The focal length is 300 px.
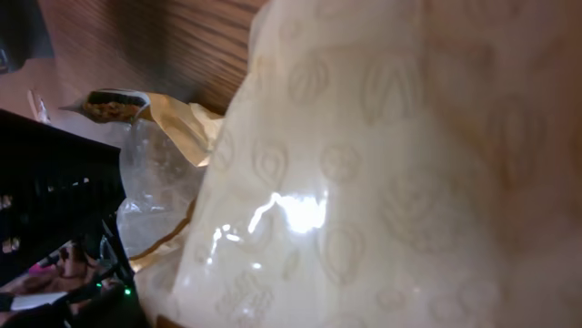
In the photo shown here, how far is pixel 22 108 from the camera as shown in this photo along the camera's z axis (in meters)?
0.651

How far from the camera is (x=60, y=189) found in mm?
128

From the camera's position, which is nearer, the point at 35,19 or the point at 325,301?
the point at 325,301

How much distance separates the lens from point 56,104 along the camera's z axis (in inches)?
19.71

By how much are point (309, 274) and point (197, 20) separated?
4.37 inches

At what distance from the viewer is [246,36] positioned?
0.343 feet

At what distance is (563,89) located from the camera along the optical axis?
52mm

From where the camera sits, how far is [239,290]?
0.068m

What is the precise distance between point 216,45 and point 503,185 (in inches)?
4.25

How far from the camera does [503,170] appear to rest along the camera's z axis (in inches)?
2.12

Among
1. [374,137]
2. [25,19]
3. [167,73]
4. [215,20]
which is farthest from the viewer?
[25,19]

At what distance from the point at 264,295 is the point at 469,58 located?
0.065 m

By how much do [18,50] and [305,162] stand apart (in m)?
0.436

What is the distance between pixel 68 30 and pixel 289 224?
1.081ft

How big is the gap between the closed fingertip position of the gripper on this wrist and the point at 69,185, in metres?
0.107

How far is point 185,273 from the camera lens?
2.95 inches

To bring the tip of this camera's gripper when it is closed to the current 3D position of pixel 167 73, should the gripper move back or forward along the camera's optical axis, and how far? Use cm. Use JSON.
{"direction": "forward", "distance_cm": 6.4}

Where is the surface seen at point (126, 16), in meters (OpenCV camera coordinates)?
(-0.095, -0.086, 0.172)

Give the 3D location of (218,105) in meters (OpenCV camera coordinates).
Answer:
(-0.031, -0.026, 0.133)

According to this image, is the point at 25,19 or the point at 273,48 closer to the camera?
the point at 273,48

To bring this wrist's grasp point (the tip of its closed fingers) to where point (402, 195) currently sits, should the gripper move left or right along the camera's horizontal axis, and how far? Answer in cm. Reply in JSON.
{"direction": "right", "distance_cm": 2.1}

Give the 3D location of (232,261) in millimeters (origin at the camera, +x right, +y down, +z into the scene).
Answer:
(-13, 23, 69)

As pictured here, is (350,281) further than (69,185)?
No

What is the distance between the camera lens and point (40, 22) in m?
0.337

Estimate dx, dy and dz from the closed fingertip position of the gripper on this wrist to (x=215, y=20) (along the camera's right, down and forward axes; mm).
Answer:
(-28, -90, 19)

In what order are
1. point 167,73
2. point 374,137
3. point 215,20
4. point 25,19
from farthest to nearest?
point 25,19 > point 167,73 > point 215,20 > point 374,137

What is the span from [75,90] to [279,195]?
398 millimetres
